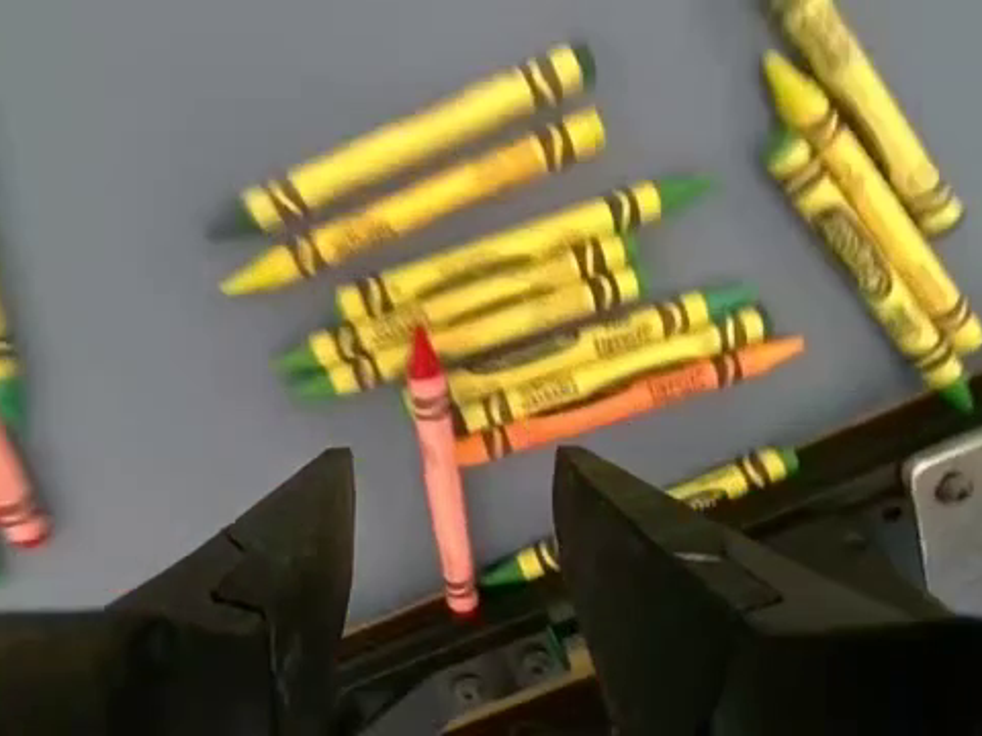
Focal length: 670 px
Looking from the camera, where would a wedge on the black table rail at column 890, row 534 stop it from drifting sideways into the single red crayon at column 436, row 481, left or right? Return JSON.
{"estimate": "left"}
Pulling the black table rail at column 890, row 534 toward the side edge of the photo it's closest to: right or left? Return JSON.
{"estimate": "right"}
